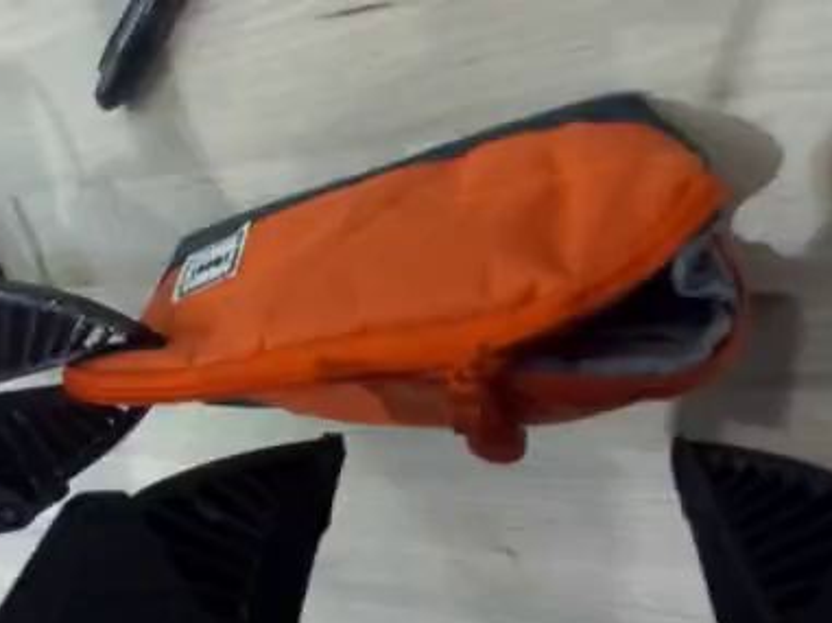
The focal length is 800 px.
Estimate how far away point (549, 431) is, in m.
0.30
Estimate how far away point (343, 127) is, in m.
0.29
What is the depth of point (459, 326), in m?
0.19
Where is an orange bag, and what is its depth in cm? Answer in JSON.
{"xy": [485, 291], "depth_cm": 19.3}
